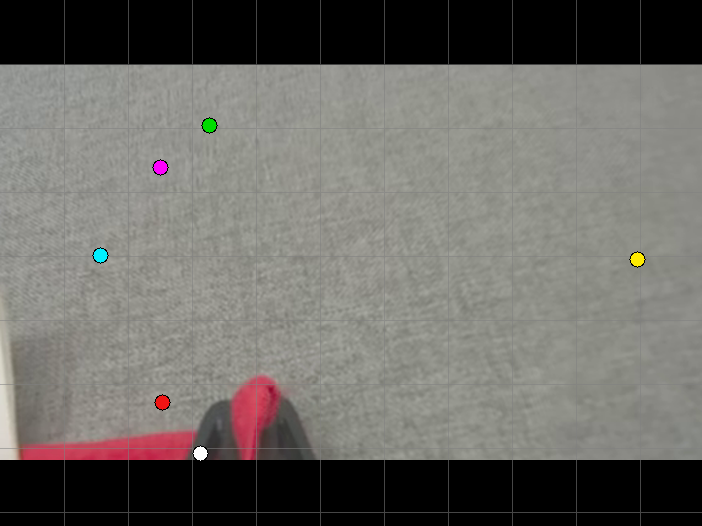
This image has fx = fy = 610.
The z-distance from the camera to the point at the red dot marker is ten centimetres.
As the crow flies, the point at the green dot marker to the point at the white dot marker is nine centimetres.
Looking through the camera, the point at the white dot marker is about eight centimetres away.
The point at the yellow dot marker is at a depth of eleven centimetres.
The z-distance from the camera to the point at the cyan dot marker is twelve centimetres.
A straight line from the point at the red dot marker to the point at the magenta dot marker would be six centimetres long.
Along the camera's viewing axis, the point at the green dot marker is fifteen centimetres out.
